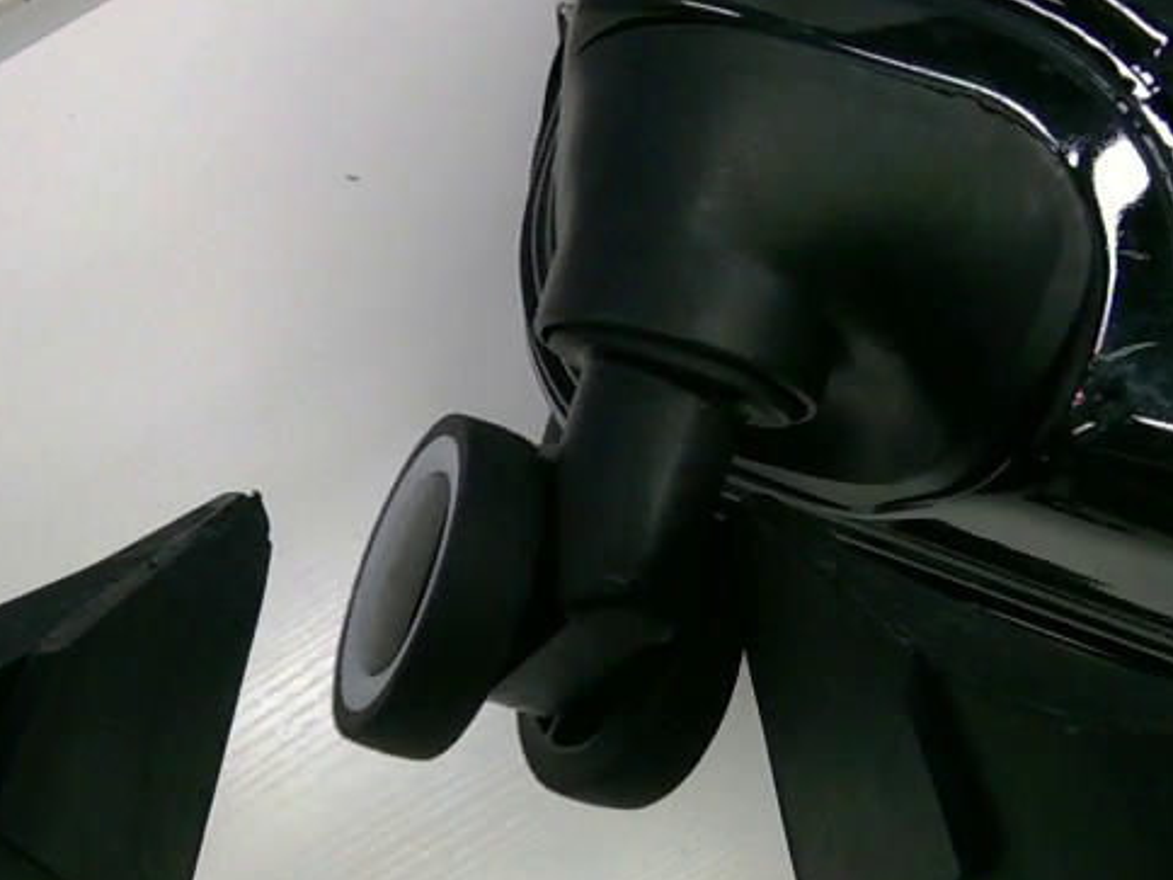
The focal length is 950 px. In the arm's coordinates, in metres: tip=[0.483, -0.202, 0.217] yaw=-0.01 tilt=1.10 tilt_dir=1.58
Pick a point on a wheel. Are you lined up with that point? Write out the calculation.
Wheel: pixel (442, 585)
Going straight down, the gripper lands at: (495, 502)
Offset right in the image: about -0.006 m
Offset up in the image: about -0.013 m
Image right, in the arm's axes = (cos(yaw), sin(yaw)) = (cos(-0.01), sin(-0.01)) = (1.000, -0.010)
Image up, in the arm's axes = (-sin(yaw), cos(yaw)) = (0.010, 1.000)
Move = offset right * image right + offset up * image up = -0.006 * (1.000, -0.010) + (-0.013) * (0.010, 1.000) = (-0.006, -0.013) m
Target = tip + move = (0.483, -0.202) + (-0.006, -0.013) = (0.477, -0.215) m
Distance to move = sqrt((-0.006)^2 + (-0.013)^2) = 0.014 m
Lined up (within 0.02 m)? 0.014 < 0.02, so yes
